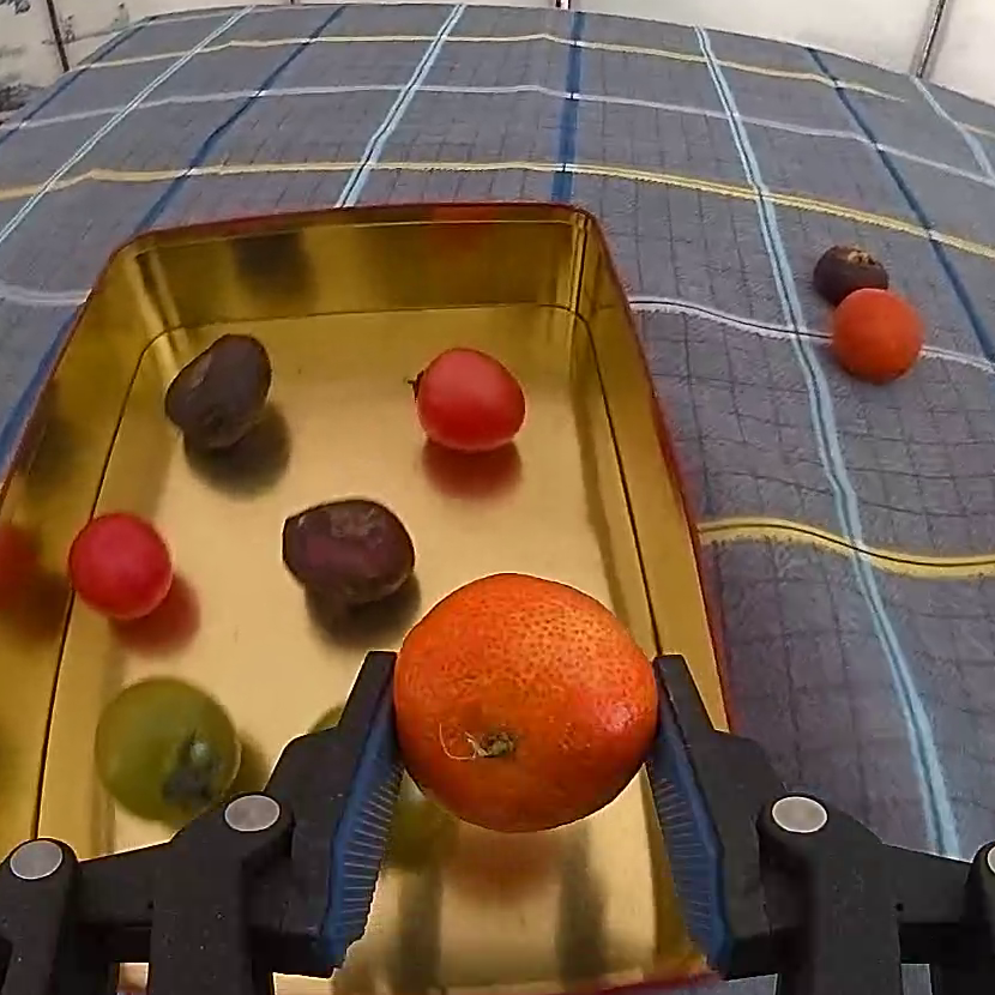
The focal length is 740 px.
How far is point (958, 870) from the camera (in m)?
0.064
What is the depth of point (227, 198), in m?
0.333
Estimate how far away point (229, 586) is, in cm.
20.6
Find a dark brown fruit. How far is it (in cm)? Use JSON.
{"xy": [215, 402], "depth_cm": 21.9}
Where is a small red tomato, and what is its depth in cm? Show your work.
Position in the image: (468, 391)
Endpoints: (457, 348), (482, 451)
Size in the image = sqrt((482 - 457)**2 + (451 - 348)**2) = 106 px
Real size ~ 3.3 cm
Distance from the camera = focal length * real size / size in the image = 740 * 3.3 / 106 = 23.0 cm
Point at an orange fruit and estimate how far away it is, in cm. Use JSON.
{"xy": [528, 694], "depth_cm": 9.3}
